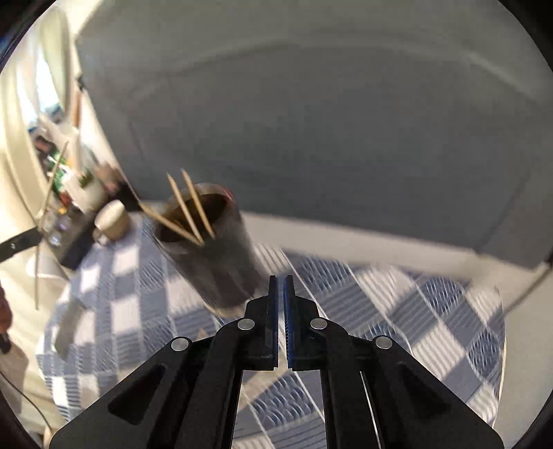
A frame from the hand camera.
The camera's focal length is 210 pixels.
1. In this picture, how far from the camera is the holder seen at [211, 249]? (Unit: inches) Number only.
8.1
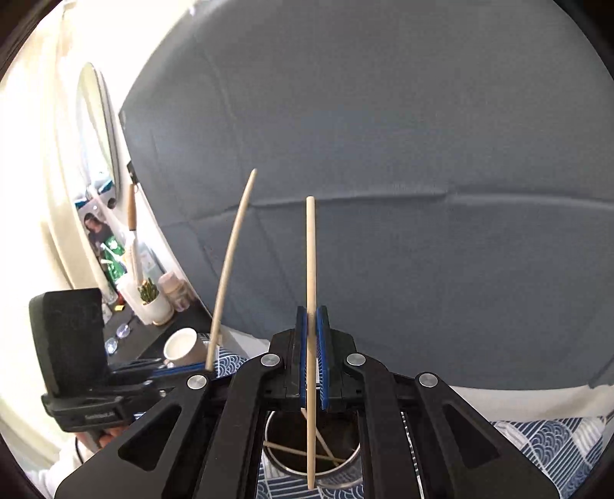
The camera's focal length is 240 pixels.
2. In this picture, how far from the camera is the white cup seen at [182, 347]? (Unit: inches) Number only.
18.0
